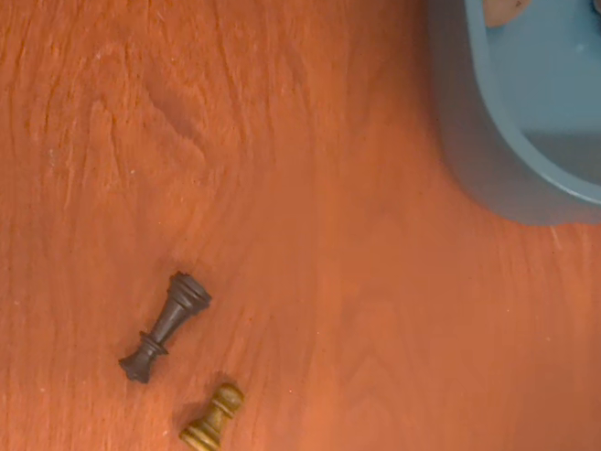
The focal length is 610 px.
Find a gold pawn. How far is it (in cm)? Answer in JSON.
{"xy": [205, 432], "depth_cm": 23.3}
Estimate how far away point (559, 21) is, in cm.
27.0
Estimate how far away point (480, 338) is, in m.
0.257
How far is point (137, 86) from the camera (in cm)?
25.7
